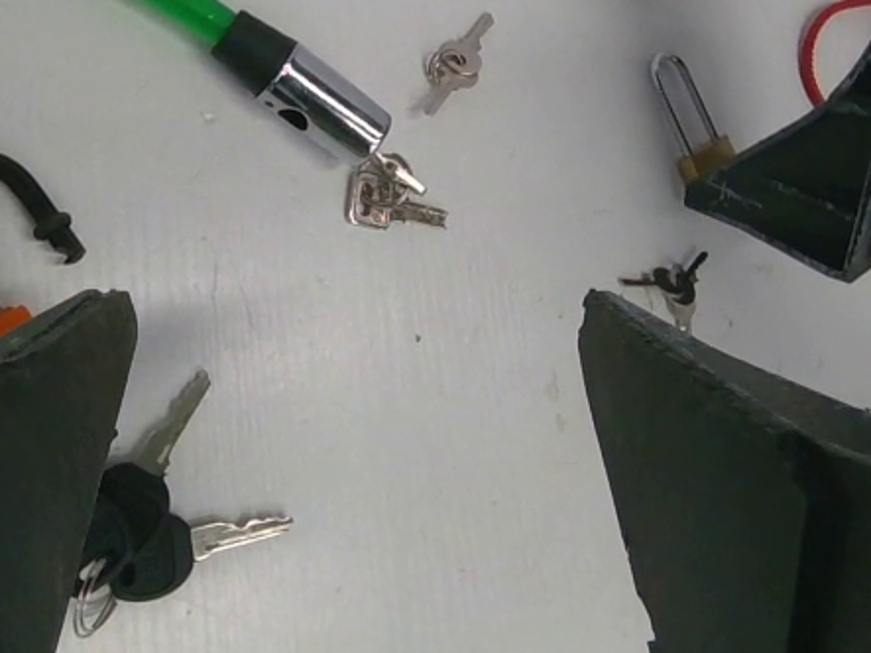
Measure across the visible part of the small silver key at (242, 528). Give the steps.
Actual span: about 2.8 cm
Edge pixels: (194, 544), (283, 515)
Apparent span = sqrt((283 - 194)^2 + (544 - 515)^2) = 94 px
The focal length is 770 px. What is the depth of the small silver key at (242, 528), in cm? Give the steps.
Depth = focal length * actual span / apparent span = 770 * 2.8 / 94 = 22.9 cm
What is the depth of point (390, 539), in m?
0.249
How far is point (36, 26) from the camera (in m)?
0.214
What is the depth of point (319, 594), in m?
0.235
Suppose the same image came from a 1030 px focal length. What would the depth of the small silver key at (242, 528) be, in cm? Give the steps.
Depth = focal length * actual span / apparent span = 1030 * 2.8 / 94 = 30.7 cm
